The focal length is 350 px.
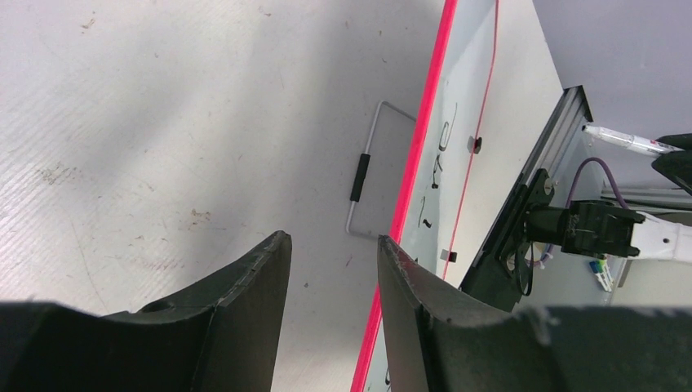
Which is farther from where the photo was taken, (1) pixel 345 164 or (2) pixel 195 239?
(1) pixel 345 164

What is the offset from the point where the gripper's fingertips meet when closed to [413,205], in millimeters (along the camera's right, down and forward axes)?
(43, -14, 45)

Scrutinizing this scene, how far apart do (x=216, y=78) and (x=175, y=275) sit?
16.4cm

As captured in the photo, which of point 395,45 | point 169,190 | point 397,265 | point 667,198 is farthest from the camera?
point 667,198

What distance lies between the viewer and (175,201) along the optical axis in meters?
0.28

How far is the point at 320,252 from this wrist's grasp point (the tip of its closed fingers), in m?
0.22

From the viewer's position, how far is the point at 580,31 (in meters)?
0.60

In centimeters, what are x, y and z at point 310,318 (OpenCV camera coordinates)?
(-3.5, 12.3, 36.5)

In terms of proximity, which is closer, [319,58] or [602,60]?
[319,58]

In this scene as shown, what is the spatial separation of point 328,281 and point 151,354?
33.1cm

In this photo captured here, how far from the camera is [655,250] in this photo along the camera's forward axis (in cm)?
46.3

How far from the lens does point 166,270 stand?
279mm

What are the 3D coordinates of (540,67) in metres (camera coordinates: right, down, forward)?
(0.336, -0.227, 0.598)

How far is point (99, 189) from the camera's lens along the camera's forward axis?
0.25m

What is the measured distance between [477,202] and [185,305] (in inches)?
19.89

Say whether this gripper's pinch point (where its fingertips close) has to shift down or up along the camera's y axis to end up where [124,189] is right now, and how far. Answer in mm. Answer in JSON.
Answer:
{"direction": "up", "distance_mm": 25}

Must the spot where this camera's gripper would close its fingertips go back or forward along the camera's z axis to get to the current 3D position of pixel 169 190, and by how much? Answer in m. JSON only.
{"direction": "forward", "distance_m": 0.126}

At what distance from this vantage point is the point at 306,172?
34.7cm

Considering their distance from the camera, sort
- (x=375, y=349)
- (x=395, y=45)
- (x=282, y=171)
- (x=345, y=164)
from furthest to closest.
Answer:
(x=395, y=45)
(x=345, y=164)
(x=282, y=171)
(x=375, y=349)

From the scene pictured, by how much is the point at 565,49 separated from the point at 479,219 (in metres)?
0.38

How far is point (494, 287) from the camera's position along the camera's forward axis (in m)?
0.57

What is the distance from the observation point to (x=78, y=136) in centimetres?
23.9

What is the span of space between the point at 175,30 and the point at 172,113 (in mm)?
63

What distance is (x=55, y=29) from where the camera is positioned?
8.91 inches

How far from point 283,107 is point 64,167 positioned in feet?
0.57

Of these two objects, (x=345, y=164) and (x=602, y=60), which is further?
(x=602, y=60)

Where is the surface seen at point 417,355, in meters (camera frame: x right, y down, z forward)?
(0.014, 0.029, 0.066)
